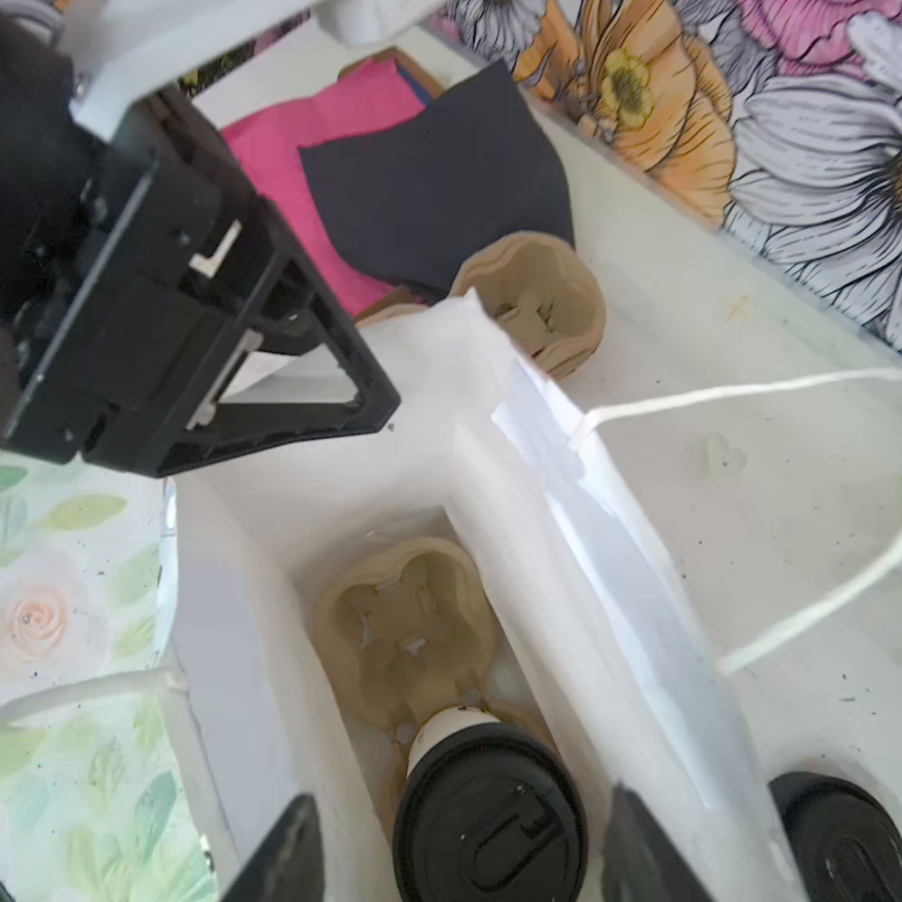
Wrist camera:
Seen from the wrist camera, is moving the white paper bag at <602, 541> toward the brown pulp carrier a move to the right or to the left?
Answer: Left
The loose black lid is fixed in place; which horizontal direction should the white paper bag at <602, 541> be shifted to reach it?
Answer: Right
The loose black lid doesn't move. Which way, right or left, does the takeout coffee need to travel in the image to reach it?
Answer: Right
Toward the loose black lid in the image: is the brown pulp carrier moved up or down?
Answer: Down
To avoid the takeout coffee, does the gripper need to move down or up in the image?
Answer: Up
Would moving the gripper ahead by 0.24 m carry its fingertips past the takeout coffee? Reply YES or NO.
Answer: YES
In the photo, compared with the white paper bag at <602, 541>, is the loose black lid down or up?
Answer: Down
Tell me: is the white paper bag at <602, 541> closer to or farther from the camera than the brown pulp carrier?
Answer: Closer
